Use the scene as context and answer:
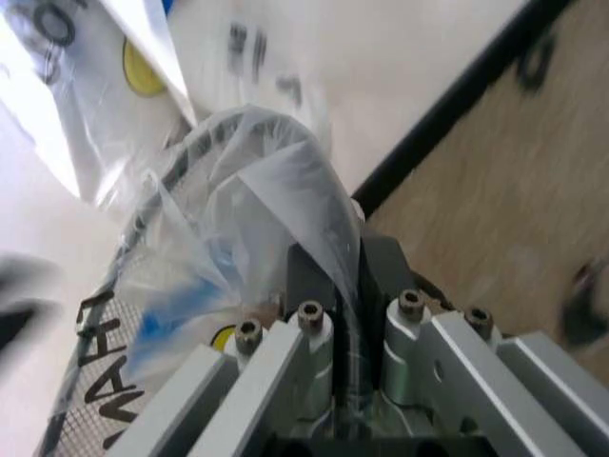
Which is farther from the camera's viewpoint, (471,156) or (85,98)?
(471,156)

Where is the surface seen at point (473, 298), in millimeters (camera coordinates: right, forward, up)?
(213, 379, -61)

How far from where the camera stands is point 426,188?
47.7 cm

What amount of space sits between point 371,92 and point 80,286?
1.620ft

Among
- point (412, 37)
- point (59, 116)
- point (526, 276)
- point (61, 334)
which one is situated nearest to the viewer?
point (59, 116)

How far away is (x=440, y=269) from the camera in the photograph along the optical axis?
41.9 cm

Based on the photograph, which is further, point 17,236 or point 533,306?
point 17,236

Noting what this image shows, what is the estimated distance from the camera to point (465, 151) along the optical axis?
0.45m

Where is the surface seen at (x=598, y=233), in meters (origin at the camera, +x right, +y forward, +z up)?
(0.311, 0.319, -0.001)

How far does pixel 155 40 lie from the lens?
0.749ft

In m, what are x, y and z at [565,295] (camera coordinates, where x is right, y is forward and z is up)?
(0.277, 0.319, -0.049)

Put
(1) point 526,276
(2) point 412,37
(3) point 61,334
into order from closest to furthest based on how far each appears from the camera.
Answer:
1. (1) point 526,276
2. (2) point 412,37
3. (3) point 61,334

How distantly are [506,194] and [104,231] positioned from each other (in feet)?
1.81

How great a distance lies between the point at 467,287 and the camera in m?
0.39

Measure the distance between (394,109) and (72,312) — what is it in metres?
0.56

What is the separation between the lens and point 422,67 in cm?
42.9

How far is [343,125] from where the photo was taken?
445 millimetres

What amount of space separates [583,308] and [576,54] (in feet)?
0.85

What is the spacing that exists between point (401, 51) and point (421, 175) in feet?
0.49

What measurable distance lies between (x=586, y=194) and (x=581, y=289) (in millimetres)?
85

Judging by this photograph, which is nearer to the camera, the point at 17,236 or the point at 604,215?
the point at 604,215

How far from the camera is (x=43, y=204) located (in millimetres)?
402

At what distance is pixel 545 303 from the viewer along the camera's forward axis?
328 mm
